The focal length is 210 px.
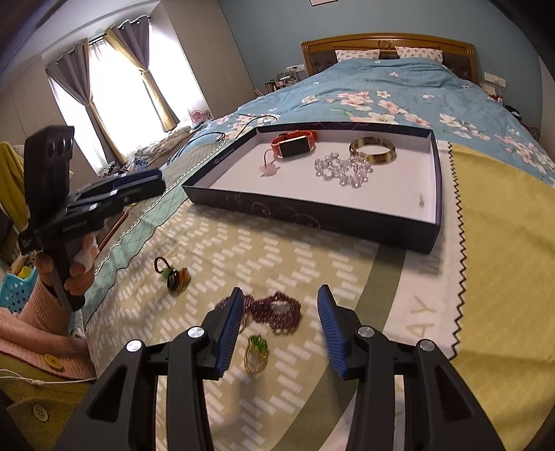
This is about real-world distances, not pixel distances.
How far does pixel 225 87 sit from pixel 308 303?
9.458 ft

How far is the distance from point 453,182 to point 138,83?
2893 millimetres

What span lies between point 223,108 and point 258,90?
0.640 metres

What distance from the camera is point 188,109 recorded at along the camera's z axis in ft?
7.244

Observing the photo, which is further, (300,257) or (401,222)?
(300,257)

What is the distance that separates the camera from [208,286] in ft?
0.588

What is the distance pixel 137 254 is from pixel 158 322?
135 millimetres

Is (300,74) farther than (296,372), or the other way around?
(300,74)

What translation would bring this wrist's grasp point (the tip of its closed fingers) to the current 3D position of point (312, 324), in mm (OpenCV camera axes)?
(21, 19, 2)

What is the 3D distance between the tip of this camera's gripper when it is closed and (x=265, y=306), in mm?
26

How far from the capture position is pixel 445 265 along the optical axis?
0.123m

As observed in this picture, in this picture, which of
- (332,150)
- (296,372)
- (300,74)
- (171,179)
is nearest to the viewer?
(296,372)

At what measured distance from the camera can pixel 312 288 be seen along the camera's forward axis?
0.492 ft

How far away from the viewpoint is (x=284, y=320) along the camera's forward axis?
0.138m

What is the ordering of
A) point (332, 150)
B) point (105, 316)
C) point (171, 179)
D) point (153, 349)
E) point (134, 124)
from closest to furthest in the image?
point (153, 349) → point (105, 316) → point (332, 150) → point (171, 179) → point (134, 124)

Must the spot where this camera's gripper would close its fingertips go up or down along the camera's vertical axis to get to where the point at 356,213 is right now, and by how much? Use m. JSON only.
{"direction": "up", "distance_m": 0.056}

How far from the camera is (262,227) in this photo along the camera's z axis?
21.0 centimetres

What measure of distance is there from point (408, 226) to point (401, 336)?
0.073 metres

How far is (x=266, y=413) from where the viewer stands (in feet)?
0.318

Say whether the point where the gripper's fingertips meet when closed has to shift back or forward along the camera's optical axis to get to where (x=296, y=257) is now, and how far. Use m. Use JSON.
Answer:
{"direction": "forward", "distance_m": 0.043}

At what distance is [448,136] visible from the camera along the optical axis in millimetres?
367

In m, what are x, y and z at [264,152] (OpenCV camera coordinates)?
(-0.024, -0.145, 0.332)

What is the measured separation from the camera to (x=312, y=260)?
0.547ft

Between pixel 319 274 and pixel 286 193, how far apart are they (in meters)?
0.113

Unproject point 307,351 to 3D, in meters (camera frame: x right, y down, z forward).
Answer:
(0.018, 0.069, 0.120)

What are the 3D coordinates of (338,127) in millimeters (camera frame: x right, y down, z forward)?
(90, -169, 278)

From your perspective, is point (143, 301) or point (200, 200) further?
point (200, 200)
